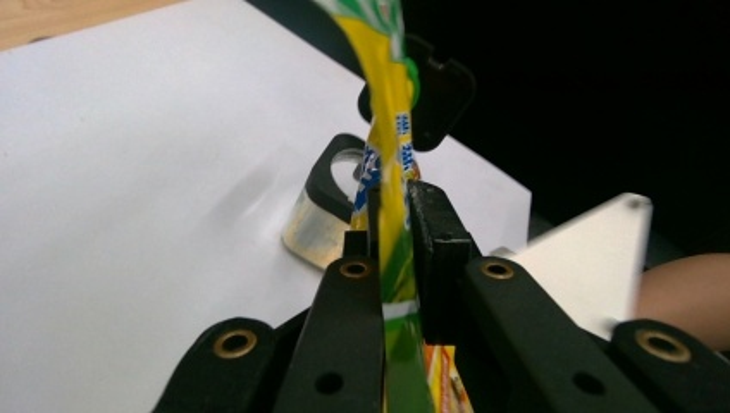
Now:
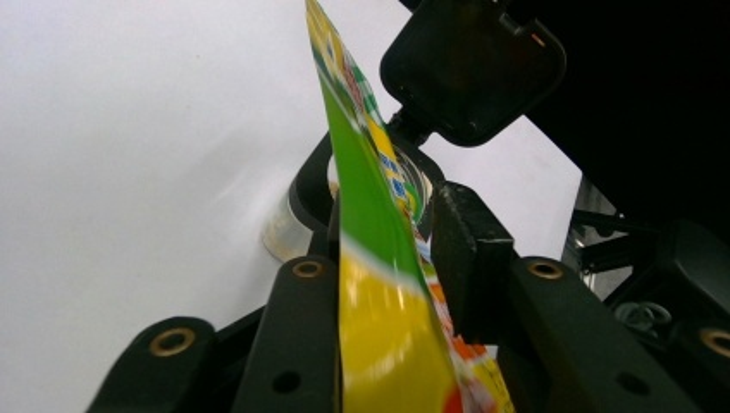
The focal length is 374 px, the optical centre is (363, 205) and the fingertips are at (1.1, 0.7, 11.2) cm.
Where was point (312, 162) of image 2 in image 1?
[318, 168]
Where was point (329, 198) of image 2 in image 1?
[340, 195]
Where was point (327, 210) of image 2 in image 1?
[343, 206]
